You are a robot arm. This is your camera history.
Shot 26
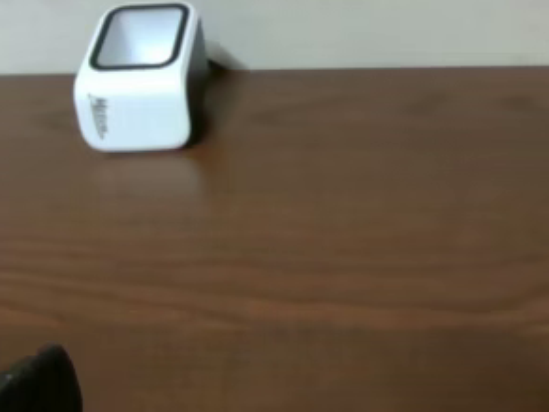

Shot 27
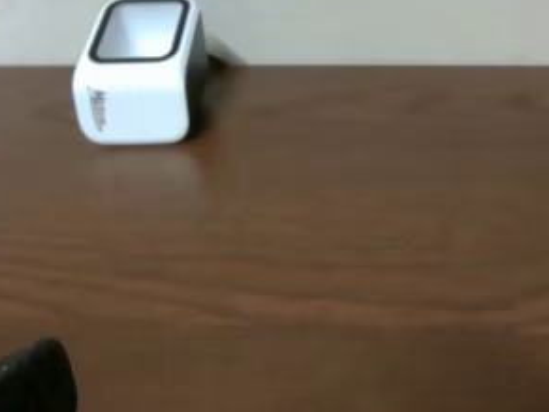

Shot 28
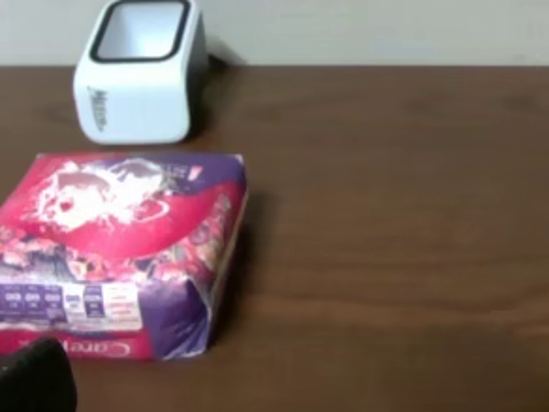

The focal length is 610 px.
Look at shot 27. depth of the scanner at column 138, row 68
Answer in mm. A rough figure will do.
Approx. 472mm
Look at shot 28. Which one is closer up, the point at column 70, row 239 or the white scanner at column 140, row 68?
The point at column 70, row 239
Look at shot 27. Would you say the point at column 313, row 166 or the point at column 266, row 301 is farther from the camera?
The point at column 313, row 166
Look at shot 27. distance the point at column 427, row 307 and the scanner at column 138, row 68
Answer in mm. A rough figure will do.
Approx. 284mm
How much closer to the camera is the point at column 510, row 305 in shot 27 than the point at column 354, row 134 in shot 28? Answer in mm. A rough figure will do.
165mm
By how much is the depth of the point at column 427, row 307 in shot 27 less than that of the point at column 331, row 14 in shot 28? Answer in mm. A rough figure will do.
246mm
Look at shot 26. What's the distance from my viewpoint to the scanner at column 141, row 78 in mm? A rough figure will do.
Approx. 473mm
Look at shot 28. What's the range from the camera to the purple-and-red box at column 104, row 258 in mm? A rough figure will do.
Approx. 302mm
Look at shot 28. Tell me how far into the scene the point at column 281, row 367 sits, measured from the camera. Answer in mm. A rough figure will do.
Approx. 304mm
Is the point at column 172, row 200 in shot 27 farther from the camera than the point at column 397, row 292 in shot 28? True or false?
True
